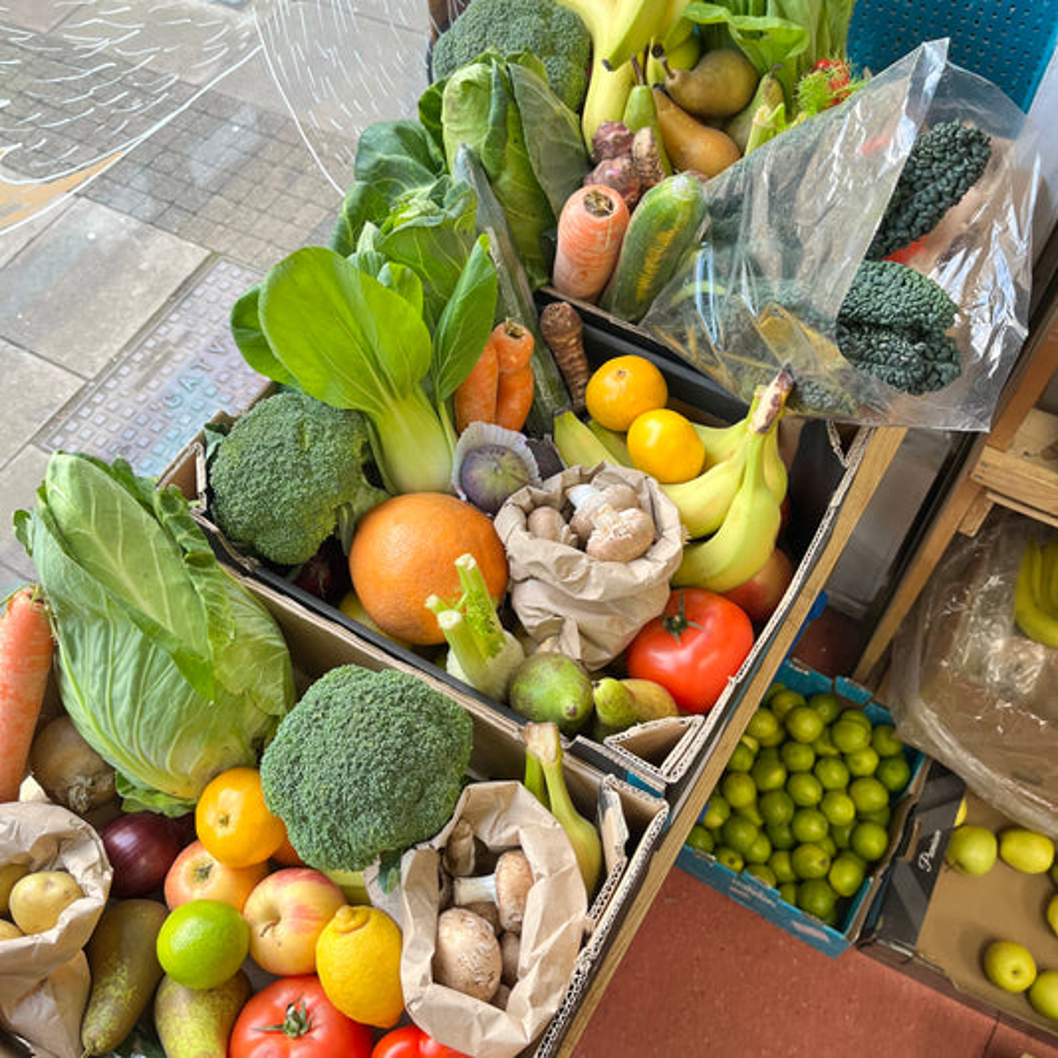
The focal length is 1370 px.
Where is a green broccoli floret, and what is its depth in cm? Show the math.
Position in the image: (366, 767)
Edge pixels: (286, 828), (453, 699)
Span in the image = √((453 − 286)² + (828 − 699)²) = 211 px
Physical span ≈ 12.2 cm
Depth = focal length × physical span ÷ span in the image = 1370 × 12.2 ÷ 211 = 79.2 cm
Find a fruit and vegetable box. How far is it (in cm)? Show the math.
Position in the image: (578, 582)
Edge pixels: (209, 534), (804, 582)
Span in the image = √((804 − 209)² + (582 − 534)²) = 597 px
Physical span ≈ 40.5 cm
Depth = focal length × physical span ÷ span in the image = 1370 × 40.5 ÷ 597 = 92.9 cm
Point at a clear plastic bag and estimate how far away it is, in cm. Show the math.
Position in the image: (830, 233)
Edge pixels: (687, 360), (1029, 137)
Span in the image = √((1029 − 687)² + (360 − 137)²) = 408 px
Physical span ≈ 28.7 cm
Depth = focal length × physical span ÷ span in the image = 1370 × 28.7 ÷ 408 = 96.4 cm
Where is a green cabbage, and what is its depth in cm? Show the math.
Position in the image: (153, 632)
Edge pixels: (62, 453), (217, 771)
Span in the image = √((217 − 62)² + (771 − 453)²) = 354 px
Physical span ≈ 22.3 cm
Depth = focal length × physical span ÷ span in the image = 1370 × 22.3 ÷ 354 = 86.3 cm
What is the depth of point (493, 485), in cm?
95.4
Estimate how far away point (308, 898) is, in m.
0.838
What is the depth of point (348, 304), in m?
0.894
